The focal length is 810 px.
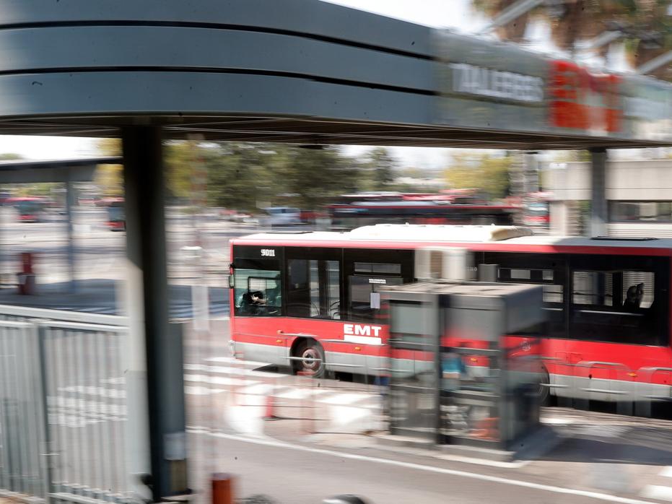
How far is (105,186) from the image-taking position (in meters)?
37.7

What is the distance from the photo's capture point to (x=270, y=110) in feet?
19.6

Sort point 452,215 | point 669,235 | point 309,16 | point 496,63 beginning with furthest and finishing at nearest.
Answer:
point 452,215 > point 669,235 > point 496,63 > point 309,16

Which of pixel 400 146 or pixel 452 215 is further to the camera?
pixel 452 215

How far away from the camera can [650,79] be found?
52.7 ft

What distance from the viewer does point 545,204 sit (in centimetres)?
5467

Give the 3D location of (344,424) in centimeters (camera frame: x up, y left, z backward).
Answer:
(-271, -13, -1264)

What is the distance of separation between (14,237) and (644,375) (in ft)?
185

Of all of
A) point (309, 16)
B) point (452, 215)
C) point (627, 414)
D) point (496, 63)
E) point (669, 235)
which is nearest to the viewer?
point (309, 16)

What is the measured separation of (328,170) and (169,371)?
23770 millimetres

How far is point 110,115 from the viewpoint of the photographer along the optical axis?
5.73 metres

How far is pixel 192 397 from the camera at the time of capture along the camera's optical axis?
47.6ft

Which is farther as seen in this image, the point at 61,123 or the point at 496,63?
the point at 496,63

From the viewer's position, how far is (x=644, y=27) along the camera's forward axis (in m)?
31.2

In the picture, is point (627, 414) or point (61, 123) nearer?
point (61, 123)

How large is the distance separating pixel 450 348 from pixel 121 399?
5484 mm

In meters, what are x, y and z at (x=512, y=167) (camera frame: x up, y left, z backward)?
(6.34, -13.31, -61.42)

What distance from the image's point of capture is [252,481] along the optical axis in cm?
978

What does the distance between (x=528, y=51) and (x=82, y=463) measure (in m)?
7.91

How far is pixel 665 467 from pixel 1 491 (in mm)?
7878

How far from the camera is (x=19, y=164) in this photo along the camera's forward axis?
80.3 feet

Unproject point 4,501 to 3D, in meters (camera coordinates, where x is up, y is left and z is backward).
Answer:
(-2.21, 2.93, -7.01)

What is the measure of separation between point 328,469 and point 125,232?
4.99m
